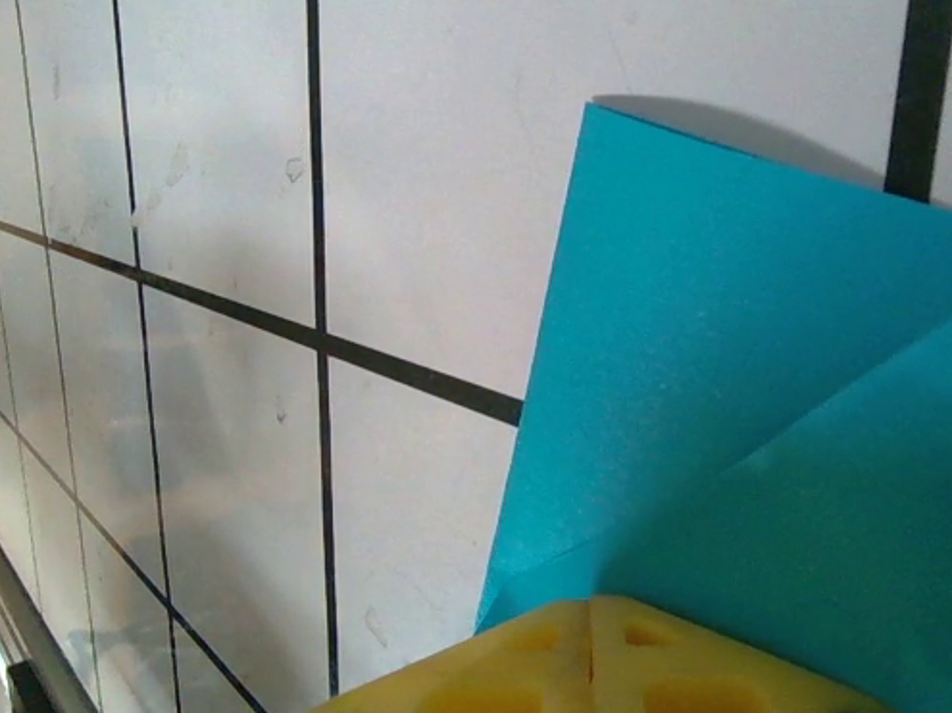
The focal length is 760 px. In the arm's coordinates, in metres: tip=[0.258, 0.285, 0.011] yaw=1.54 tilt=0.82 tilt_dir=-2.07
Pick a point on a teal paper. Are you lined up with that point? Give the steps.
Teal paper: pixel (726, 283)
Going straight down, the gripper lands at: (610, 629)
Error right in the image ≈ 0.020 m
Error up in the image ≈ 0.044 m
Image right, in the arm's axes = (cos(yaw), sin(yaw)) = (cos(1.54), sin(1.54)) = (0.031, 1.000)
Image up, in the arm's axes = (-sin(yaw), cos(yaw)) = (-1.000, 0.031)
Move = error right * image right + error up * image up = 0.020 * (0.031, 1.000) + 0.044 * (-1.000, 0.031) = (-0.043, 0.021) m
New position = tip + move = (0.258, 0.285) + (-0.043, 0.021) = (0.215, 0.306) m
Length of the move = sqrt((-0.043)^2 + 0.021^2) = 0.048 m
Lined up (within 0.02 m)? 0.048 >= 0.02, so no
